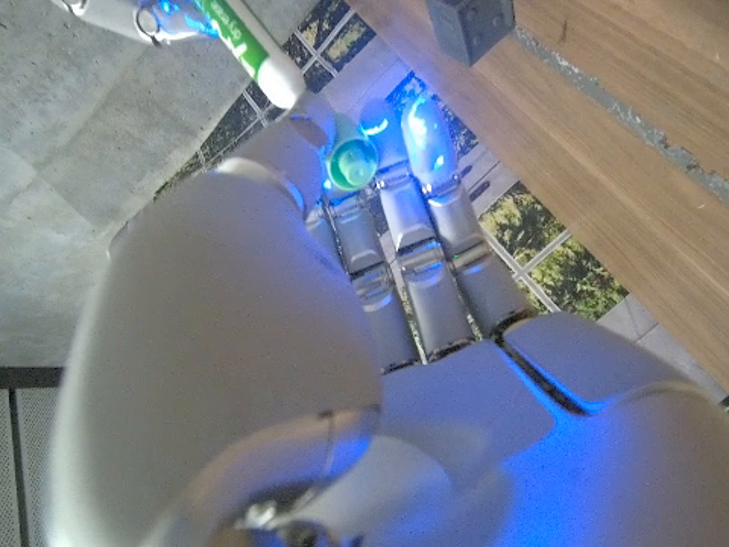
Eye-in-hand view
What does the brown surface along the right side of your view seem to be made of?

It seems to be made of wood, or something with a wood-grain finish.

How far is the surface at (x=433, y=190) from me, looking through this camera? Use cm.

About 12.3 cm.

Is the surface at (x=491, y=55) located more distant from the camera compared to the small green cap at pixel (x=351, y=160)? Answer yes or no.

Yes.

Say how far the small green cap at pixel (x=351, y=160) is from the surface at (x=670, y=354). Use cm.

About 50.9 cm.

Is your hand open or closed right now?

Partly closed, pinching a small object

Give me the direct distance from the surface at (x=615, y=283) to the surface at (x=725, y=263). Use cm.

About 20.4 cm.

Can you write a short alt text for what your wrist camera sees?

A silver robotic hand lit by blue light holds a small green cap near a green and white marker.

